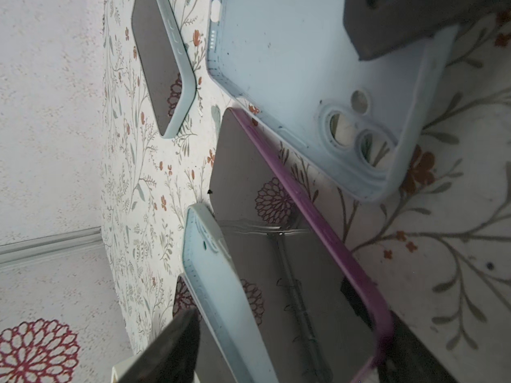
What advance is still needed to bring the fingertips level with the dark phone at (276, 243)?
That'd be 5 centimeters.
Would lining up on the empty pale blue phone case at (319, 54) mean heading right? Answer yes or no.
Yes.
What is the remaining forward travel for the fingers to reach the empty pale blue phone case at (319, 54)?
Estimated 6 centimeters.
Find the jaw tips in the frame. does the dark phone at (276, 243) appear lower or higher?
The dark phone at (276, 243) is higher in the frame.
